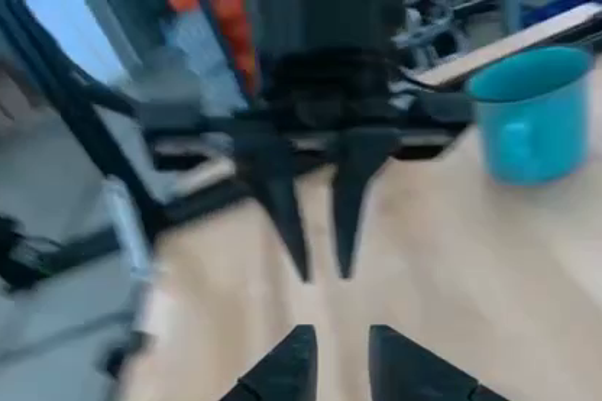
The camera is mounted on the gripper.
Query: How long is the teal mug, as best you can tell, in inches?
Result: approx. 5 in
